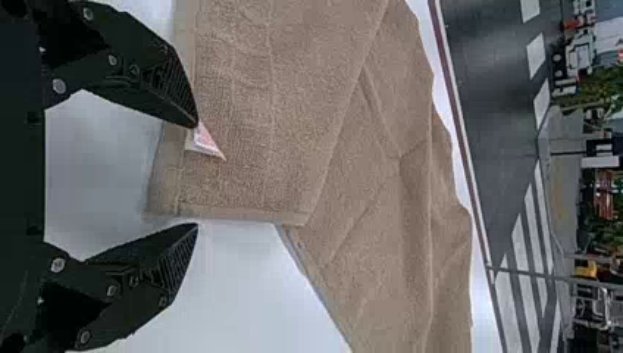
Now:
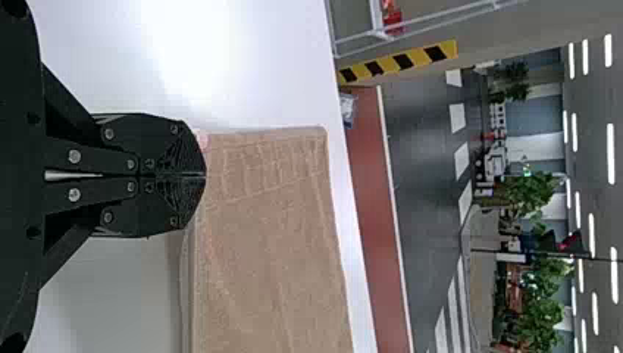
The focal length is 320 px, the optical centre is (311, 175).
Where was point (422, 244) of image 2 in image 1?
[493, 149]
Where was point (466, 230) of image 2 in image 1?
[544, 133]
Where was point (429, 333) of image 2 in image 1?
[506, 240]
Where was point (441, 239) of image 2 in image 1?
[514, 143]
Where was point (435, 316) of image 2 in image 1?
[511, 224]
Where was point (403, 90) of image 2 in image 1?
out of view
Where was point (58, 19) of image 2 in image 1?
out of view
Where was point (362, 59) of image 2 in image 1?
out of view
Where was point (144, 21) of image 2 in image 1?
out of view
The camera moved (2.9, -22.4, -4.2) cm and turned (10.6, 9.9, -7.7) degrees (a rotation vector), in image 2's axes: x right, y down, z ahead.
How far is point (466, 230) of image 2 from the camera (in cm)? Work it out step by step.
Same point in image 1: (544, 133)
Lens distortion: small
With the camera's turn undone = (544, 133) rotated by (-10.6, -9.9, 7.7) degrees = (468, 219)
Parallax in y = 219 − 230 = -11 px
Pixels from centre = 219 − 175 = 44 px
Depth = (focal length × move down − pixels from centre × move ahead) / parallax = (320 × (-22.4) − 44 × (-4.2)) / (-11) = (-7168 − (-184.8)) / (-11) = -6983.2 / (-11) = 634.8 cm
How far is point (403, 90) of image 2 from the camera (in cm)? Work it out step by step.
Same point in image 1: out of view, so can't triangulate
Depth ≈ 361.6 cm
